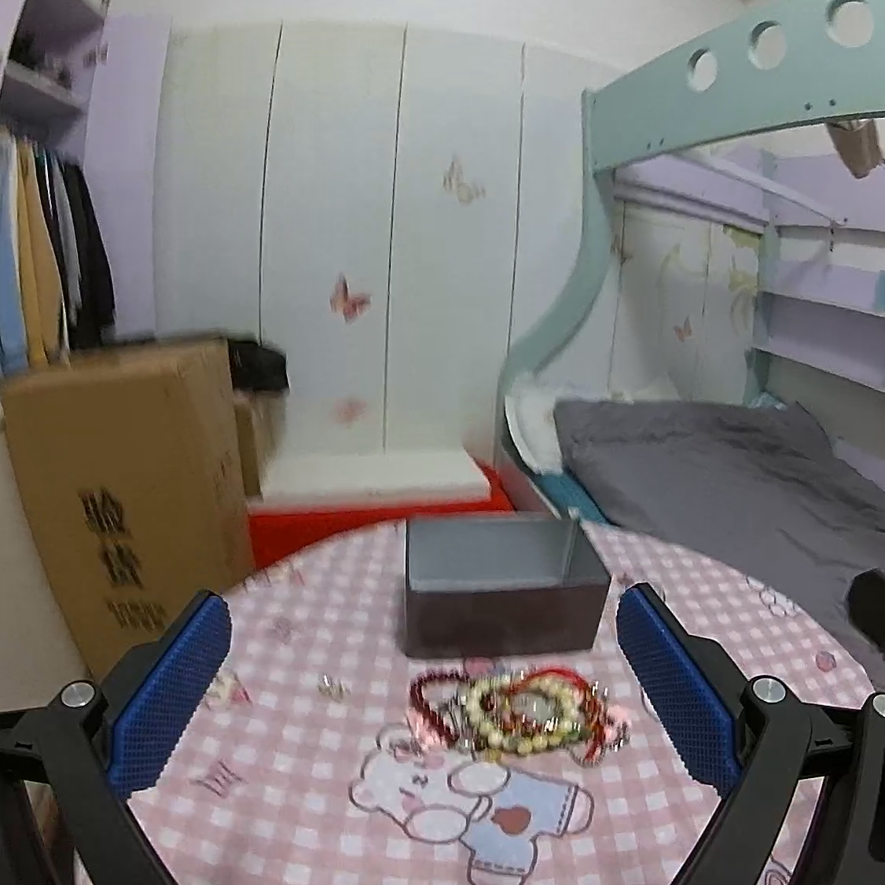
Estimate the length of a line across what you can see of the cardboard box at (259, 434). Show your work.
Actual size ≈ 27.1 cm
Endpoints: (259, 394), (259, 495)
Size in pixels = 495 - 394 = 101 px
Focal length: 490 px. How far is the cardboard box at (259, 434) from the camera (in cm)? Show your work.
Distance from the camera = focal length × actual size / size in pixels = 490 × 27.1 / 101 = 131.5 cm
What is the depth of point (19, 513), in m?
0.749
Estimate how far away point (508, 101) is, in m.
1.242
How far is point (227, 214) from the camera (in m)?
1.249
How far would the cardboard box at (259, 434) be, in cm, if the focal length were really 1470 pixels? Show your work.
Distance from the camera = focal length × actual size / size in pixels = 1470 × 27.1 / 101 = 394.4 cm
